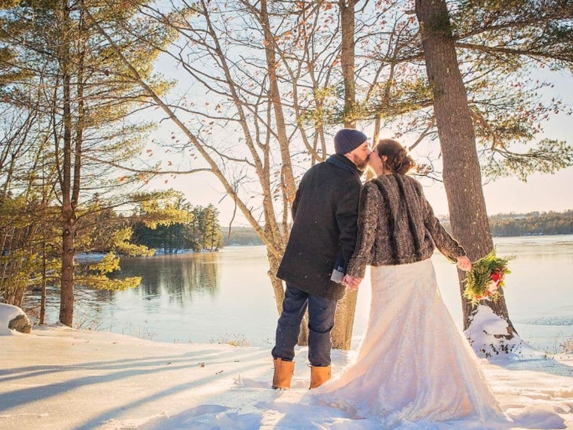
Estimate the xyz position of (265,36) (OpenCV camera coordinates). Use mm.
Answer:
(-350, -2940, 8486)

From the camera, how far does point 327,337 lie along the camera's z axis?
359 cm

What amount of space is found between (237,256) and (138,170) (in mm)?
60220

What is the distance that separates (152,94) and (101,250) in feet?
27.1

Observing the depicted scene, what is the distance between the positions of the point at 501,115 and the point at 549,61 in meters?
1.40

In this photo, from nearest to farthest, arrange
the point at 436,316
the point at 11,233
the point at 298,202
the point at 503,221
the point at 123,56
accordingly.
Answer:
the point at 436,316 → the point at 298,202 → the point at 123,56 → the point at 11,233 → the point at 503,221

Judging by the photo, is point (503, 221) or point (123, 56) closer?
point (123, 56)

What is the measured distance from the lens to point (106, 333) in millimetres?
8627

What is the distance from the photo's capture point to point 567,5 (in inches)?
251

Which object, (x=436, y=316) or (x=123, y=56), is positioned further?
(x=123, y=56)

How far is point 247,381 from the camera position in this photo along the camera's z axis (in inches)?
153

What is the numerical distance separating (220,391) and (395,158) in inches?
77.7

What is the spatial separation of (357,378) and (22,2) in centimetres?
997

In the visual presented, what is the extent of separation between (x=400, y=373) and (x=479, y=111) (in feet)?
21.5

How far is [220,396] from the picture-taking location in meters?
3.31

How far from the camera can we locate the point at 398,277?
3.26 meters

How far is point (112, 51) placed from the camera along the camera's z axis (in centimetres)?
970

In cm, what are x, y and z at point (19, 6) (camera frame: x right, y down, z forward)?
(-523, -407, 978)

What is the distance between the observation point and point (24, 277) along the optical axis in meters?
13.5

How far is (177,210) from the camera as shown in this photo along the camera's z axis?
13.1 meters

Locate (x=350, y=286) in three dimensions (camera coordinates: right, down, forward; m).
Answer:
(0.40, 0.45, 3.25)

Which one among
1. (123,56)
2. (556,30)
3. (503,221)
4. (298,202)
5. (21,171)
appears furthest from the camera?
(503,221)

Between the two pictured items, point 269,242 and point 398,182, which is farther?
point 269,242
